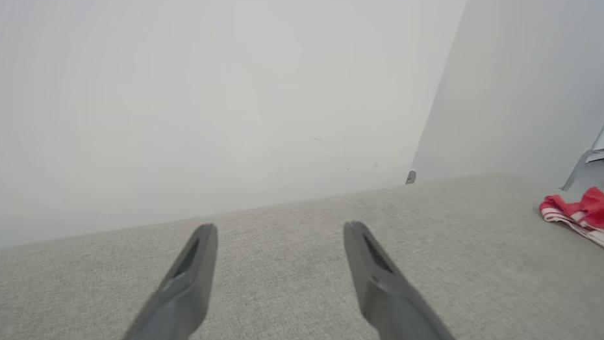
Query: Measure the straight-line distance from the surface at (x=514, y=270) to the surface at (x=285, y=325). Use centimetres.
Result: 21.4
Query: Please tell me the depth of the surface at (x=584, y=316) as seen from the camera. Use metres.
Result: 0.248
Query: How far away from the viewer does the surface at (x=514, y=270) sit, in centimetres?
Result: 28.7
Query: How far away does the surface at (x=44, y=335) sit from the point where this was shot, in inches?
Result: 7.3
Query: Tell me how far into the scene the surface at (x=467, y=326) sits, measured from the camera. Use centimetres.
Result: 22.4
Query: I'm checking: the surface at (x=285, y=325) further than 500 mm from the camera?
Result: no
